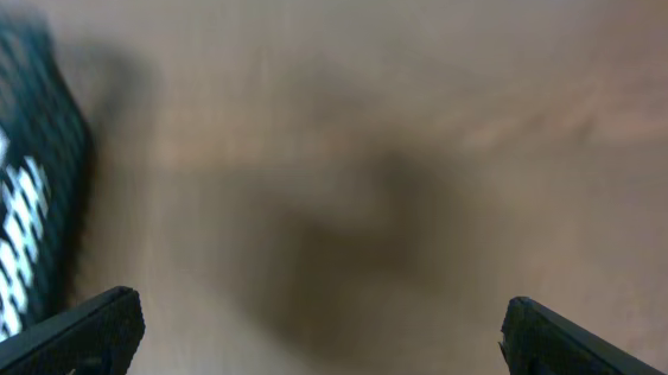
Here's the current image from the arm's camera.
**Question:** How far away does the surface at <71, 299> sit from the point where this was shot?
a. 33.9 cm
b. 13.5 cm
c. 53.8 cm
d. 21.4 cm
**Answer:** d

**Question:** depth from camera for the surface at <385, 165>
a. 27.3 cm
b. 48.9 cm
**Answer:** a

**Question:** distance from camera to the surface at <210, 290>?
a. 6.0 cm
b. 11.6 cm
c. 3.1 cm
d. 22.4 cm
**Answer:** d

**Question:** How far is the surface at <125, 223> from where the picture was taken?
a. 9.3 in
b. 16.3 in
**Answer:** a

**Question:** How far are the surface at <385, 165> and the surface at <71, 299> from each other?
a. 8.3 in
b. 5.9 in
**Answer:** a

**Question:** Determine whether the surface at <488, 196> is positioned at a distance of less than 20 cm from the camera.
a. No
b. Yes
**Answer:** a

